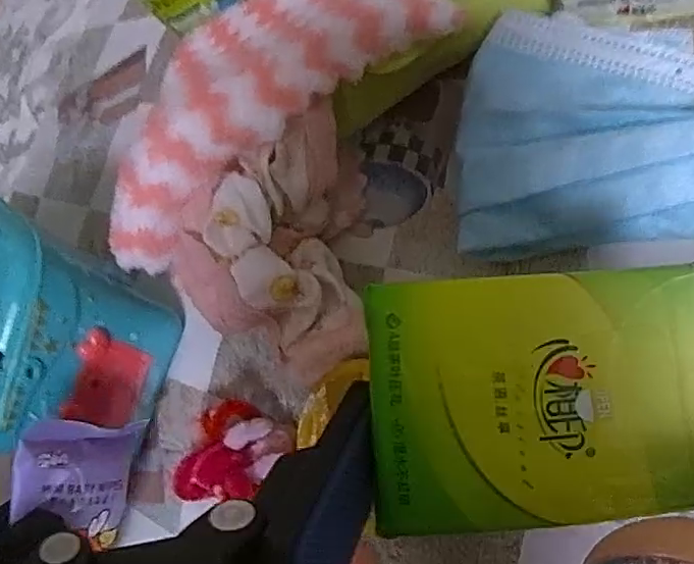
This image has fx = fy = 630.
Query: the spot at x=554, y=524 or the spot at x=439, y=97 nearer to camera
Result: The nearer one is the spot at x=554, y=524.
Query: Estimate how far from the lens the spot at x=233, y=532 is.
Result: Around 84 mm.
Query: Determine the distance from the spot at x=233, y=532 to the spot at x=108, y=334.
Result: I get 159 mm.
